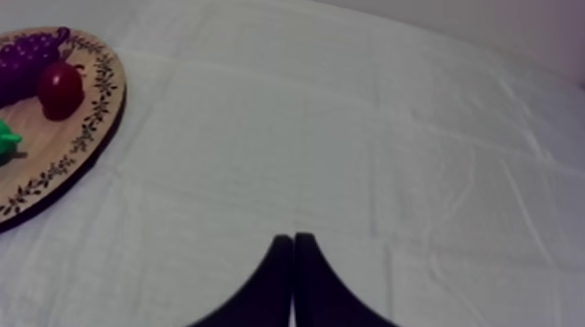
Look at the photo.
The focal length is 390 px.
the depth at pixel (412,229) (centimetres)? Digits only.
33.6

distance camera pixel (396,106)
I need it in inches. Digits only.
17.6

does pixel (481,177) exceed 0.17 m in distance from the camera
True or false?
True.

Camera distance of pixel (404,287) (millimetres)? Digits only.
299

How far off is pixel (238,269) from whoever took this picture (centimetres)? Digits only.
27.4

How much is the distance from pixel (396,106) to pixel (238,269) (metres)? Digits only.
0.278

